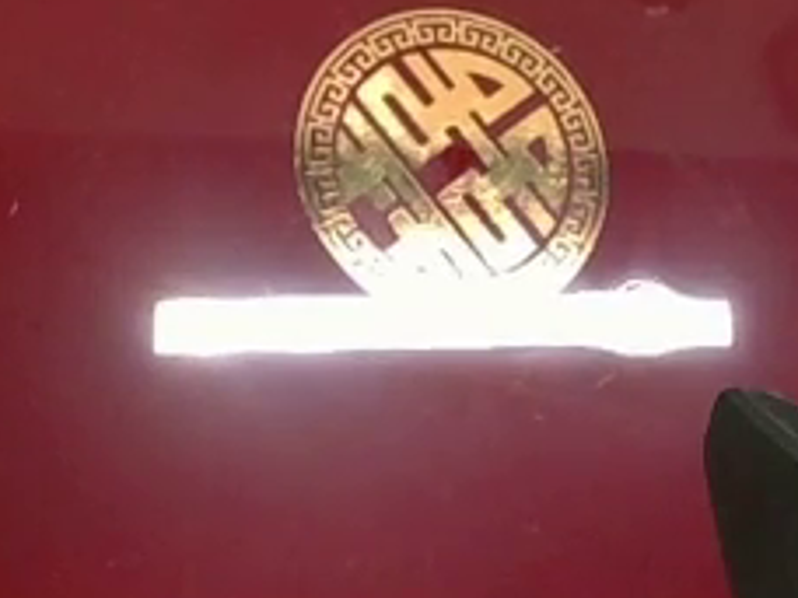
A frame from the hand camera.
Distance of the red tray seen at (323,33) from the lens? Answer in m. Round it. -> 0.30 metres
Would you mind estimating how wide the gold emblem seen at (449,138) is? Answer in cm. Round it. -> 7 centimetres
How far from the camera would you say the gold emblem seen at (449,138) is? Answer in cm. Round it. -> 30 centimetres
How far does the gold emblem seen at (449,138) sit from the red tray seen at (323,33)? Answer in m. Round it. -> 0.04 metres
